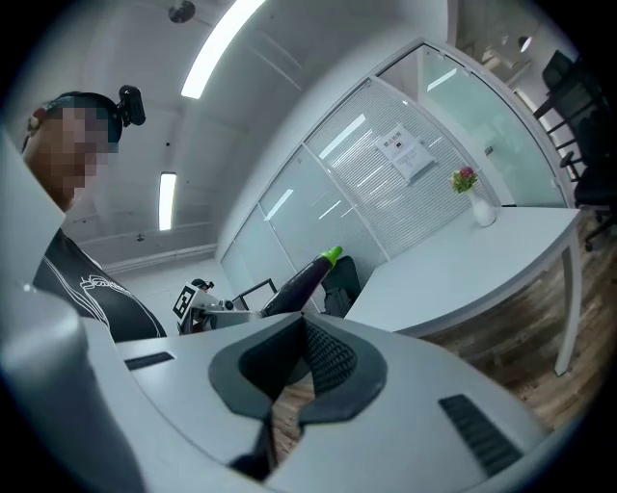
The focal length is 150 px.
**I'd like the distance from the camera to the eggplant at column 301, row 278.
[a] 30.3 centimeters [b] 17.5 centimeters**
[b] 17.5 centimeters

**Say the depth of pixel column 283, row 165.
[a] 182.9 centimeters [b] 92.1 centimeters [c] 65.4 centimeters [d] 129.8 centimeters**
[a] 182.9 centimeters

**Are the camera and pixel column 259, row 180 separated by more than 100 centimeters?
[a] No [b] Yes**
[b] Yes

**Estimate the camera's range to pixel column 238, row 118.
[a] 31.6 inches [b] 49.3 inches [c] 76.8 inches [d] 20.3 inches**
[c] 76.8 inches

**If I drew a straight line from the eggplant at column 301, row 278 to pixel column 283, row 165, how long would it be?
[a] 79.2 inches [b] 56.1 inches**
[a] 79.2 inches

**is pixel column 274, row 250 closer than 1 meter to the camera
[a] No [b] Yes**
[a] No

